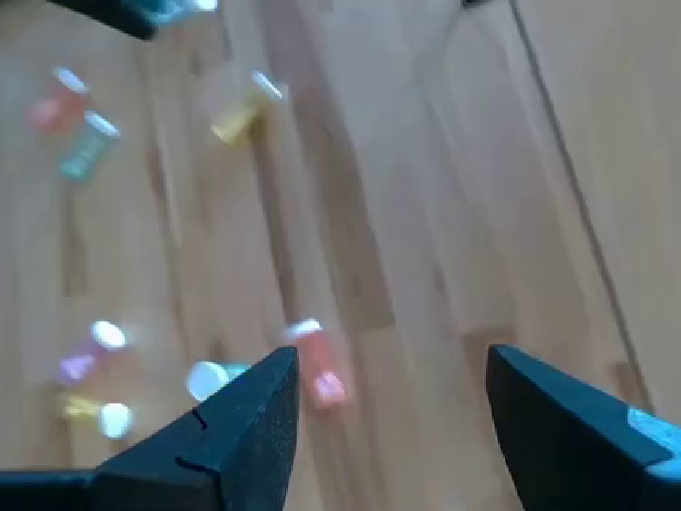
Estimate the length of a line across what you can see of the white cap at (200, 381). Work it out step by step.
Actual size ≈ 2.9 cm
Endpoints: (189, 390), (221, 365)
Size in pixels = √((221 − 189)² + (390 − 365)²) = 41 px
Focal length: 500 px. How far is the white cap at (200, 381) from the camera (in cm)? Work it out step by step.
Depth = focal length × actual size / size in pixels = 500 × 2.9 / 41 = 35.4 cm
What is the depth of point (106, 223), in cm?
46.4
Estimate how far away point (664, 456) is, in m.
0.061
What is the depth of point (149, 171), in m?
0.462
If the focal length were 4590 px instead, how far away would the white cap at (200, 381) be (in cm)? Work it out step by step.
Depth = focal length × actual size / size in pixels = 4590 × 2.9 / 41 = 324.7 cm
